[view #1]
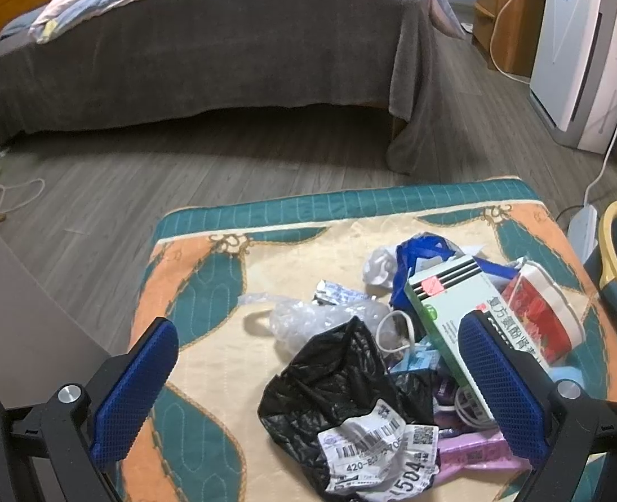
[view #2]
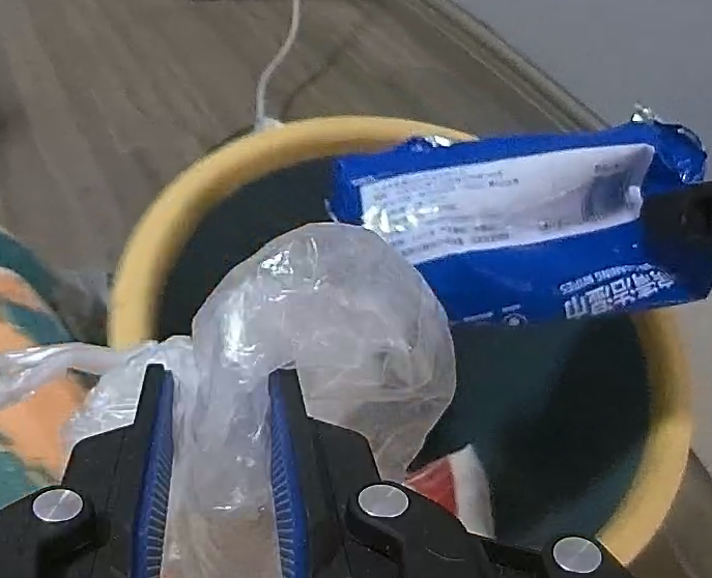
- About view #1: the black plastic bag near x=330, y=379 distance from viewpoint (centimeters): 24.6
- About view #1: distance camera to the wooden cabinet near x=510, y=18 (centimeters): 109.7
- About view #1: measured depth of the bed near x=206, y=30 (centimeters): 71.2
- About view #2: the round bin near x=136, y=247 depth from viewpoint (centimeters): 25.3
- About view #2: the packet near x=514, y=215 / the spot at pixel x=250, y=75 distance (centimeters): 66.1
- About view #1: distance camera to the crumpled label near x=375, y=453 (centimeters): 19.8
